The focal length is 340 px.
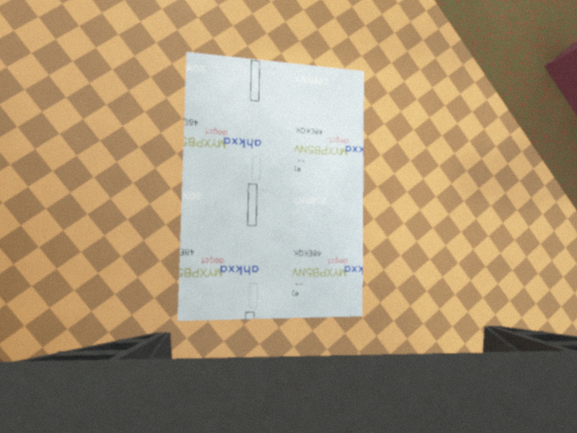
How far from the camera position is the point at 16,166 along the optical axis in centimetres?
34.8

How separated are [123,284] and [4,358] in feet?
0.422

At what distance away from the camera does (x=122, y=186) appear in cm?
36.4

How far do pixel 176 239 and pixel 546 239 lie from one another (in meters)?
0.473

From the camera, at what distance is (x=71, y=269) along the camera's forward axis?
35.1cm

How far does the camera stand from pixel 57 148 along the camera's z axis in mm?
355

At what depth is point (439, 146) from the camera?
432 mm

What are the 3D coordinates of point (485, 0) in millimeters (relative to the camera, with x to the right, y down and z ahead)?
(786, -860, 1359)

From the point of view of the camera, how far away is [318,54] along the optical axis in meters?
0.411

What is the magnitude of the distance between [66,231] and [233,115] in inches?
8.46

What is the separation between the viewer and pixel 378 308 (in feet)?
1.331

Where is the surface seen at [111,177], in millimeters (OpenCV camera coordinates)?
(-188, -41, 363)

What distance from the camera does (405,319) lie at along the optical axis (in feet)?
1.348

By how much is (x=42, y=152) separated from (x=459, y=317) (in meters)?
0.510

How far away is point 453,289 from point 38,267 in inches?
18.42

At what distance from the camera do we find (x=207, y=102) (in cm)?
38.4

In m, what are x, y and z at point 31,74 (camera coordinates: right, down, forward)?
(-0.266, -0.147, 0.355)

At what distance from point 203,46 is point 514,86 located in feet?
4.706
